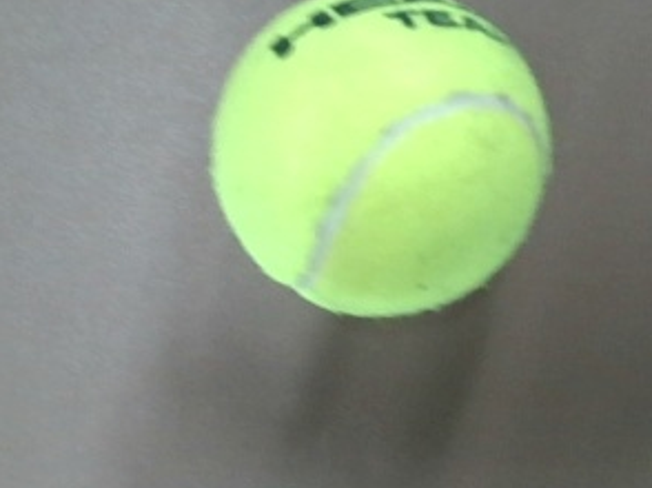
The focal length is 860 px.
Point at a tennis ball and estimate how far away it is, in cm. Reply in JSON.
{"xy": [380, 149], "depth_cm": 14.7}
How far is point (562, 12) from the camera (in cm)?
19.7
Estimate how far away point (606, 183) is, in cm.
20.1
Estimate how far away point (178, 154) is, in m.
0.197
